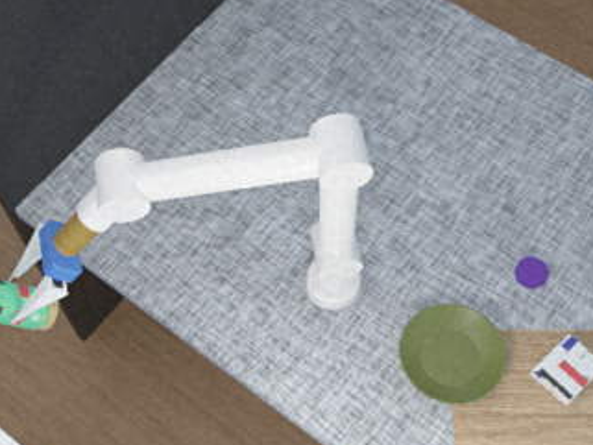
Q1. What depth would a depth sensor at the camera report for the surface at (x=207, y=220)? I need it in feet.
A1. 5.2 ft.

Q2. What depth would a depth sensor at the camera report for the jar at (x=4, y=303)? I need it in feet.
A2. 4.4 ft.

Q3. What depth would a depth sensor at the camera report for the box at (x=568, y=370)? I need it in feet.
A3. 4.7 ft.

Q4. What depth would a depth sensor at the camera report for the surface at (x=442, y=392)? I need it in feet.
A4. 4.7 ft.

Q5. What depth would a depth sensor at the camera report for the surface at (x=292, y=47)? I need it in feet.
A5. 5.8 ft.

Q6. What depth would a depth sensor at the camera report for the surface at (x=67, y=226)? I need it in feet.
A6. 4.1 ft.

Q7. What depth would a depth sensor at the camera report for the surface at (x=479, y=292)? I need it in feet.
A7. 5.0 ft.

